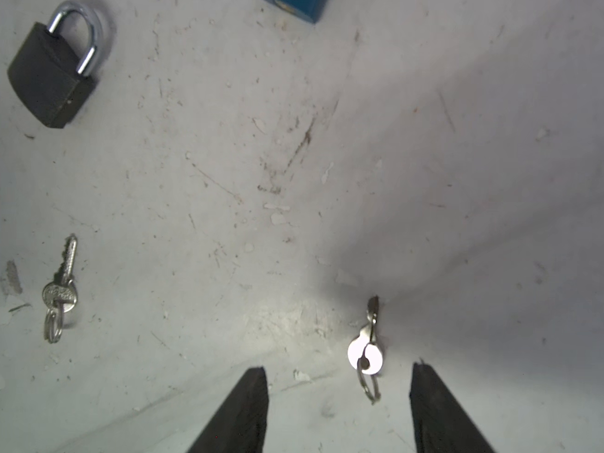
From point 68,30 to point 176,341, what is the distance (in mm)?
144

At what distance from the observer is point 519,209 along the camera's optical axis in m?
0.097

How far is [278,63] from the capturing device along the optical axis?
11.7cm

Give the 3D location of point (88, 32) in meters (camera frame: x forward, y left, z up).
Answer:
(0.146, 0.095, 0.082)

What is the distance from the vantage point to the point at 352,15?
10.4cm

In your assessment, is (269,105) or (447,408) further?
(269,105)

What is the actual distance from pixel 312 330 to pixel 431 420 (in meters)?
0.063

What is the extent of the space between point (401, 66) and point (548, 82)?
46 millimetres

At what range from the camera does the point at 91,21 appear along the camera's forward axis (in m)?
0.135

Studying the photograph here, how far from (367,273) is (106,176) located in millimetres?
129

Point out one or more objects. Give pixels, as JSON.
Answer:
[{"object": "ring", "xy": [367, 348]}]

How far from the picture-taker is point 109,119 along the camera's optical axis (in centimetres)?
15.0

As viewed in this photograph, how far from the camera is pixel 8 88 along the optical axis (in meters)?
0.170

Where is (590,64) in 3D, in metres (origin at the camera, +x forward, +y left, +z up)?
(0.082, -0.088, 0.046)

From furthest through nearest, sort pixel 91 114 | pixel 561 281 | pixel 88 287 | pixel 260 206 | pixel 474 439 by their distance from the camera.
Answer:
1. pixel 88 287
2. pixel 91 114
3. pixel 260 206
4. pixel 561 281
5. pixel 474 439

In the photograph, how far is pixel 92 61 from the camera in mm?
139

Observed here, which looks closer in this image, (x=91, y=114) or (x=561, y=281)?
(x=561, y=281)

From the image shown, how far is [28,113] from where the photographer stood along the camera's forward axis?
168 millimetres
